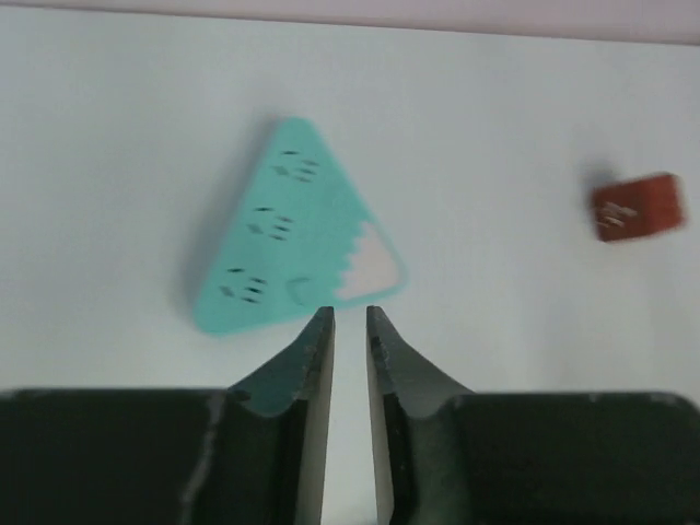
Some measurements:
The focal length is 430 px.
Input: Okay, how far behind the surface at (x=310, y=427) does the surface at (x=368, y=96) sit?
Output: Roughly 26.5 cm
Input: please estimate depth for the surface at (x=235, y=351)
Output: Roughly 28.3 cm
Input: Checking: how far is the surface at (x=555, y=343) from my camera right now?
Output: Roughly 40.5 cm
